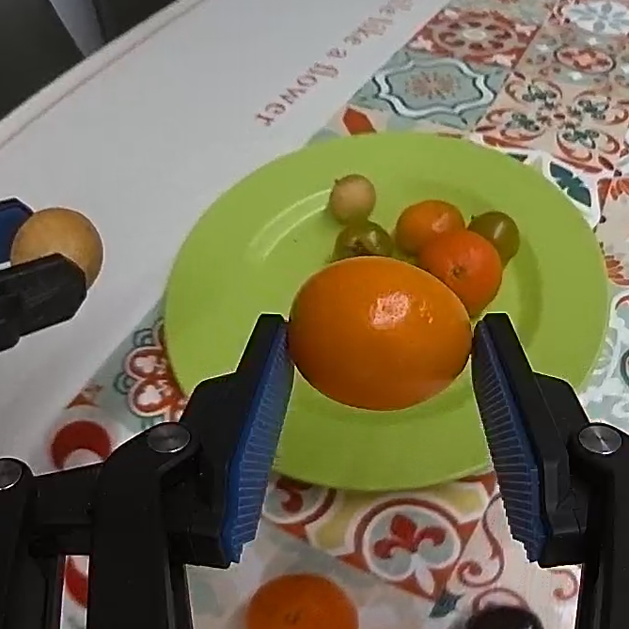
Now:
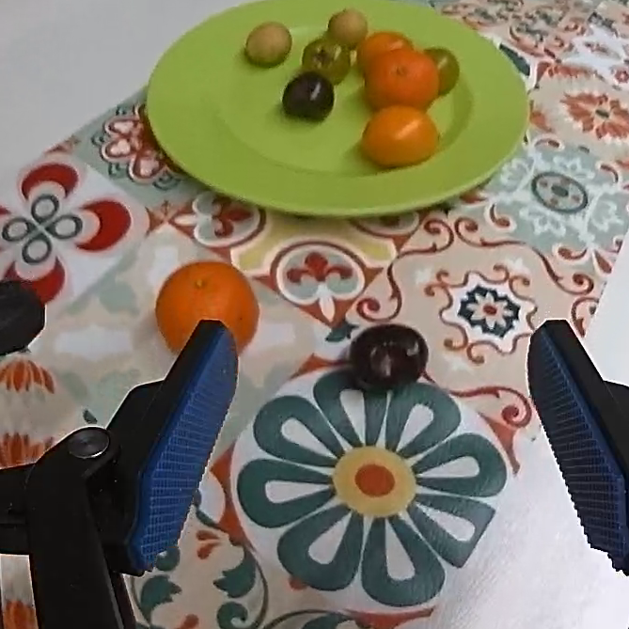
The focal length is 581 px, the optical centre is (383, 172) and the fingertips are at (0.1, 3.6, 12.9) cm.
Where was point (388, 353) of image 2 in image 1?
out of view
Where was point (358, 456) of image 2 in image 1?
out of view
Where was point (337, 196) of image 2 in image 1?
[413, 452]
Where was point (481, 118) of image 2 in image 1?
[555, 297]
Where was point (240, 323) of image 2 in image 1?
out of view
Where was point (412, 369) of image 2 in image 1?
out of view
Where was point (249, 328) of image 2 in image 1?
out of view
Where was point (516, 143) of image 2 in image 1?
[603, 324]
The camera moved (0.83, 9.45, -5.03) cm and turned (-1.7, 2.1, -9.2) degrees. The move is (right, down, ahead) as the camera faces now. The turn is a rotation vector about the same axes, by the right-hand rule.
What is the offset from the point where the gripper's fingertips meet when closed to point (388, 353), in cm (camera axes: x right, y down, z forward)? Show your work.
Same point in image 1: out of view, so can't triangulate
Estimated depth ≈ 20.1 cm
Right of the camera ≈ 0.2 cm
Down from the camera ≈ 6.5 cm
From the fingertips = (right, down, depth) - fingertips = (0.2, 6.5, 20.1) - (0.1, 3.6, 12.9) = (0.1, 2.9, 7.2) cm
Would closing now pinch that exact spot? no
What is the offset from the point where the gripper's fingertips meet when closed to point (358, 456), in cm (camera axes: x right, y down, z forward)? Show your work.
Same point in image 1: out of view, so can't triangulate
Estimated depth ≈ 19.0 cm
Right of the camera ≈ -0.9 cm
Down from the camera ≈ 10.1 cm
From the fingertips = (right, down, depth) - fingertips = (-0.9, 10.1, 19.0) - (0.1, 3.6, 12.9) = (-1.0, 6.5, 6.1) cm
Would closing now pinch that exact spot? no
